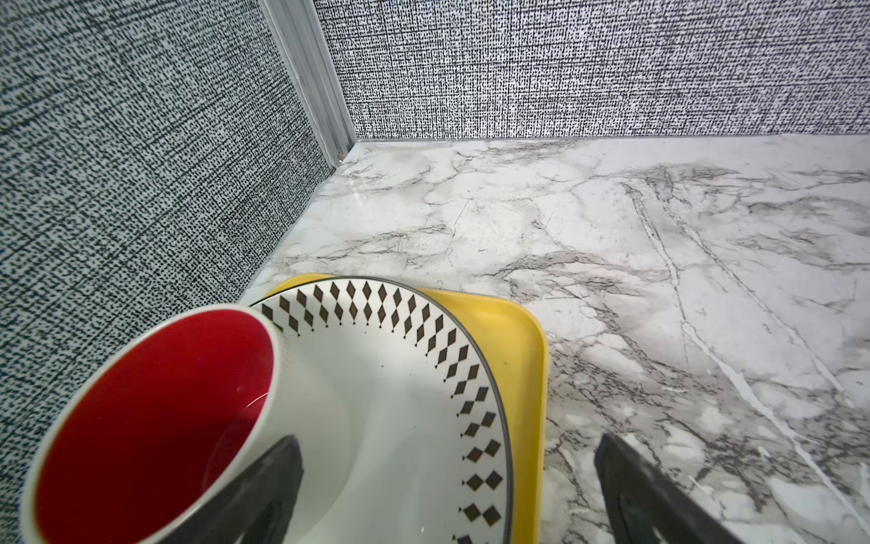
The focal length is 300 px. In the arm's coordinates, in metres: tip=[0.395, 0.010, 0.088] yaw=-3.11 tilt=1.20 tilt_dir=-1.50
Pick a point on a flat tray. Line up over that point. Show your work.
Flat tray: pixel (522, 339)
Going straight down, the gripper lands at: (458, 488)
Gap right in the image: about 0.045 m
Gap up in the image: about 0.080 m
Image right, in the arm's axes = (cos(yaw), sin(yaw)) = (cos(-3.11), sin(-3.11)) = (-1.000, -0.032)
Image up, in the arm's axes = (-sin(yaw), cos(yaw)) = (0.032, -1.000)
Move = gap right * image right + gap up * image up = 0.045 * (-1.000, -0.032) + 0.080 * (0.032, -1.000) = (-0.042, -0.081) m
Goal = tip + move = (0.395, 0.010) + (-0.042, -0.081) = (0.353, -0.071) m
Distance to move = sqrt((-0.042)^2 + (-0.081)^2) = 0.091 m
Lined up before the move (within 0.02 m)? 0.091 >= 0.02, so no
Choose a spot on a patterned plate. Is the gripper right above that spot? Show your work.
Patterned plate: pixel (400, 376)
Going straight down, the gripper lands at: (458, 488)
Gap right in the image: about -0.033 m
Gap up in the image: about 0.055 m
Image right, in the arm's axes = (cos(yaw), sin(yaw)) = (cos(-3.11), sin(-3.11)) = (-1.000, -0.032)
Image up, in the arm's axes = (-sin(yaw), cos(yaw)) = (0.032, -1.000)
Move = gap right * image right + gap up * image up = -0.033 * (-1.000, -0.032) + 0.055 * (0.032, -1.000) = (0.035, -0.054) m
Goal = tip + move = (0.395, 0.010) + (0.035, -0.054) = (0.430, -0.044) m
Distance to move = sqrt(0.035^2 + (-0.054)^2) = 0.064 m
Lined up (within 0.02 m)? 0.064 >= 0.02, so no
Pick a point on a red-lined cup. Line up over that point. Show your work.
Red-lined cup: pixel (155, 424)
Going straight down, the gripper lands at: (458, 488)
Gap right in the image: about -0.126 m
Gap up in the image: about 0.018 m
Image right, in the arm's axes = (cos(yaw), sin(yaw)) = (cos(-3.11), sin(-3.11)) = (-1.000, -0.032)
Image up, in the arm's axes = (-sin(yaw), cos(yaw)) = (0.032, -1.000)
Move = gap right * image right + gap up * image up = -0.126 * (-1.000, -0.032) + 0.018 * (0.032, -1.000) = (0.127, -0.014) m
Goal = tip + move = (0.395, 0.010) + (0.127, -0.014) = (0.522, -0.004) m
Distance to move = sqrt(0.127^2 + (-0.014)^2) = 0.128 m
Lined up before the move (within 0.02 m)? 0.128 >= 0.02, so no
